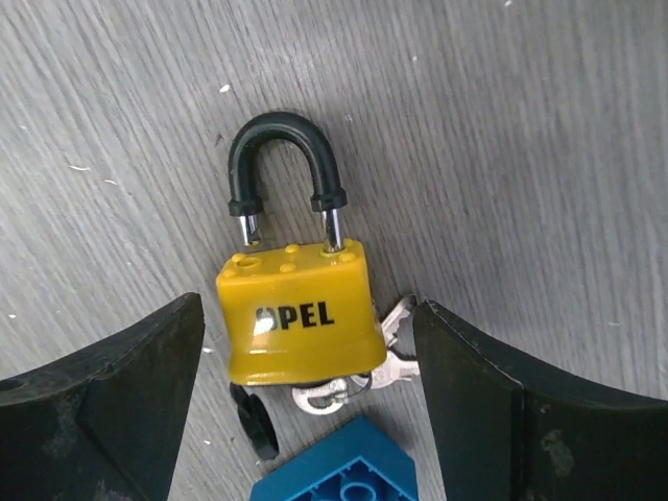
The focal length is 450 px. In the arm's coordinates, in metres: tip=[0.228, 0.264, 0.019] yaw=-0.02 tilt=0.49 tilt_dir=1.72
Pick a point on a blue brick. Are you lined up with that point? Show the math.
Blue brick: pixel (355, 467)
Spot straight below the gripper: (307, 302)
Gap right in the image ≈ 0.018 m
Gap up in the image ≈ -0.067 m
Image right, in the arm's axes = (cos(yaw), sin(yaw)) = (cos(-0.02), sin(-0.02)) = (1.000, -0.020)
Image up, in the arm's axes = (-sin(yaw), cos(yaw)) = (0.020, 1.000)
Move = gap right × image right + gap up × image up = 0.018 × (1.000, -0.020) + (-0.067) × (0.020, 1.000) = (0.017, -0.067) m
Target = tip + move = (0.228, 0.264) + (0.017, -0.067) = (0.245, 0.197) m
Distance to move = √(0.017² + (-0.067)²) = 0.069 m
Lined up (within 0.02 m)? 0.069 ≥ 0.02, so no
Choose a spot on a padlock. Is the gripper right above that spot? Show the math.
Padlock: pixel (293, 289)
Spot straight below the gripper: (307, 302)
Gap right in the image ≈ -0.001 m
Gap up in the image ≈ 0.015 m
Image right, in the arm's axes = (cos(yaw), sin(yaw)) = (cos(-0.02), sin(-0.02)) = (1.000, -0.020)
Image up, in the arm's axes = (-sin(yaw), cos(yaw)) = (0.020, 1.000)
Move = gap right × image right + gap up × image up = -0.001 × (1.000, -0.020) + 0.015 × (0.020, 1.000) = (-0.001, 0.015) m
Target = tip + move = (0.228, 0.264) + (-0.001, 0.015) = (0.227, 0.279) m
Distance to move = √((-0.001)² + 0.015²) = 0.015 m
Lined up (within 0.02 m)? 0.015 < 0.02, so yes
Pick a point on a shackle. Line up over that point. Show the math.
Shackle: pixel (276, 125)
Spot straight below the gripper: (307, 302)
Gap right in the image ≈ -0.008 m
Gap up in the image ≈ 0.057 m
Image right, in the arm's axes = (cos(yaw), sin(yaw)) = (cos(-0.02), sin(-0.02)) = (1.000, -0.020)
Image up, in the arm's axes = (-sin(yaw), cos(yaw)) = (0.020, 1.000)
Move = gap right × image right + gap up × image up = -0.008 × (1.000, -0.020) + 0.057 × (0.020, 1.000) = (-0.007, 0.057) m
Target = tip + move = (0.228, 0.264) + (-0.007, 0.057) = (0.221, 0.321) m
Distance to move = √((-0.007)² + 0.057²) = 0.057 m
Already lined up (within 0.02 m)? 0.057 ≥ 0.02, so no
